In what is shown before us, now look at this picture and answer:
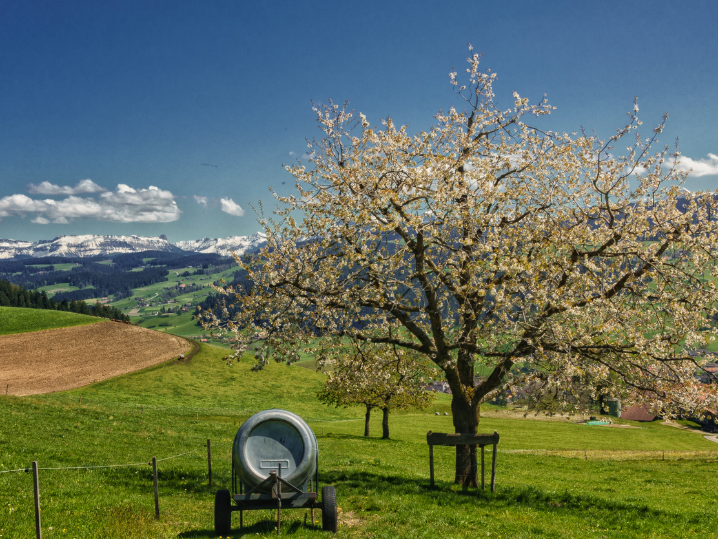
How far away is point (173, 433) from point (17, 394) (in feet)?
146

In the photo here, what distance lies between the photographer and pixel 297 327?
19.6m

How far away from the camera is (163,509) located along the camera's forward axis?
582 inches

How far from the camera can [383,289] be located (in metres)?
19.3

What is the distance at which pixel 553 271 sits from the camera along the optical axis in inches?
720

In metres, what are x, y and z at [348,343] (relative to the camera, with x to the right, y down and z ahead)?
(-0.45, 3.05, 20.70)

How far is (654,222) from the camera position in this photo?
743 inches

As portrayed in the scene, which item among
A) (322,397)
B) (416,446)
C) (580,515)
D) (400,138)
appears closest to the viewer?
(580,515)

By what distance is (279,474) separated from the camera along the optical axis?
12304 millimetres

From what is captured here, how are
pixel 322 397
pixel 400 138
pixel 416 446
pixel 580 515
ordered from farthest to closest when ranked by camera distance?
1. pixel 322 397
2. pixel 416 446
3. pixel 400 138
4. pixel 580 515

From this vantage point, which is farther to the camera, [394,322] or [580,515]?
[394,322]

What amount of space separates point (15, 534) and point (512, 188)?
1938 centimetres

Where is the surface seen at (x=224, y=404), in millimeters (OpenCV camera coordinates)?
(-19775, 19861, 72190)

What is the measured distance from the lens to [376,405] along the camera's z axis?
5360cm

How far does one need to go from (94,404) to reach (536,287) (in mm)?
45945

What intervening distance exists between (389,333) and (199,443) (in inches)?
691

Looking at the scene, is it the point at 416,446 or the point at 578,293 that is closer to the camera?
the point at 578,293

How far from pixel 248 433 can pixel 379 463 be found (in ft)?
58.5

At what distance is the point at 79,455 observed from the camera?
2267cm

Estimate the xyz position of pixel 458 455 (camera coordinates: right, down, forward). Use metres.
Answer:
(4.05, 7.64, 20.91)

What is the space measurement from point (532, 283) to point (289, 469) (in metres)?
9.86

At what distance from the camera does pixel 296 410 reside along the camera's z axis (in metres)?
74.3

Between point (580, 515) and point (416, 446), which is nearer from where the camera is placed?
point (580, 515)
